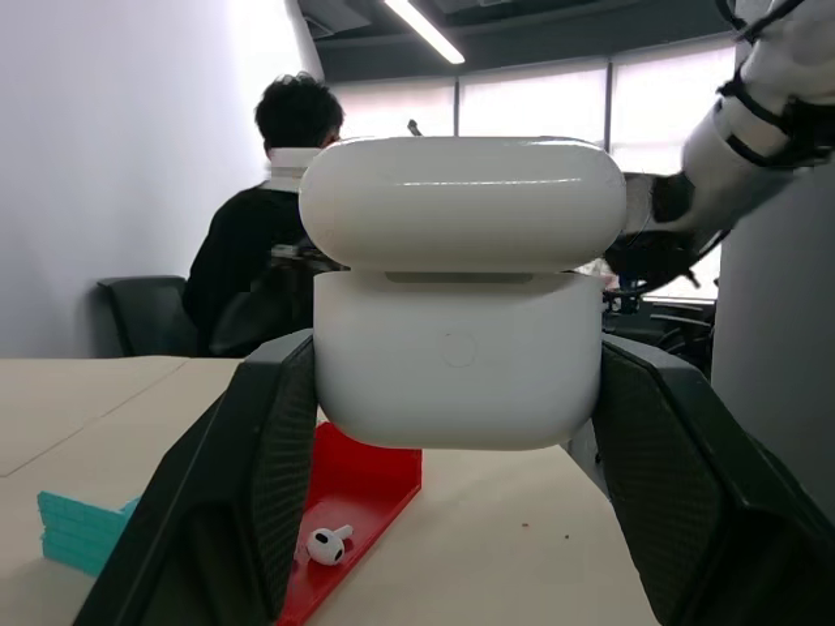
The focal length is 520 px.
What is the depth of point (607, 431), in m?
0.090
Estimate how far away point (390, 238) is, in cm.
7.9
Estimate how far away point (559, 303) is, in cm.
8.5
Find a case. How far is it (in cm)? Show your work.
Pixel: (458, 292)
Endpoints: (463, 137), (463, 449)
Span in the image = 449 − 137 = 312 px
True span ≈ 5.1 cm
Distance from the camera = focal length × true span ÷ span in the image = 520 × 5.1 ÷ 312 = 8.5 cm
